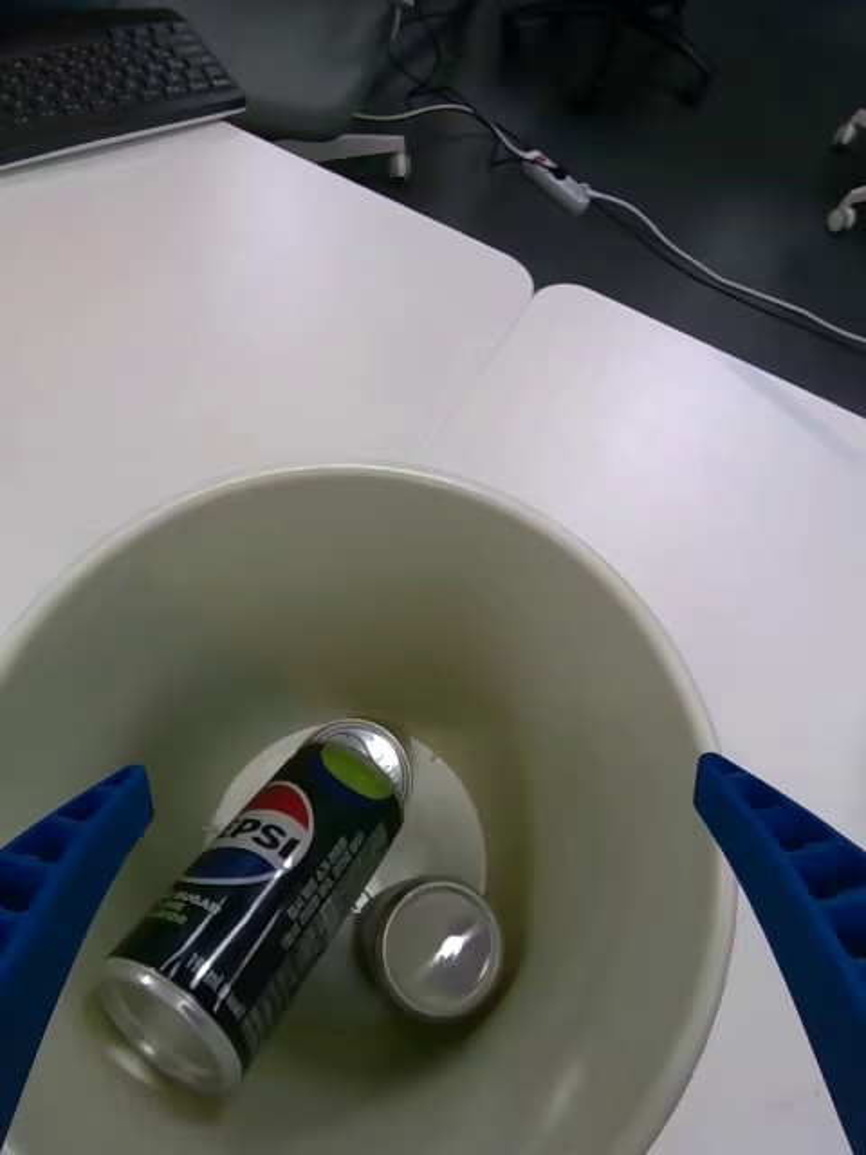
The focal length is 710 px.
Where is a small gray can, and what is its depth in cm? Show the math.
Location: (428, 946)
Endpoints: (371, 981), (495, 918)
Size in pixels = √((495 - 371)² + (981 - 918)²) = 139 px
Physical size ≈ 5.3 cm
Depth = focal length × physical size / size in pixels = 710 × 5.3 / 139 = 27.1 cm
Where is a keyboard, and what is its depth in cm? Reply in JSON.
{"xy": [110, 74], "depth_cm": 63.2}
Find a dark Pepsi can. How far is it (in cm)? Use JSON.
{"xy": [262, 910], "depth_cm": 23.0}
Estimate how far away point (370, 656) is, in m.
0.326
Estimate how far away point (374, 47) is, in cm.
137.4
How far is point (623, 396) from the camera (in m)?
0.556
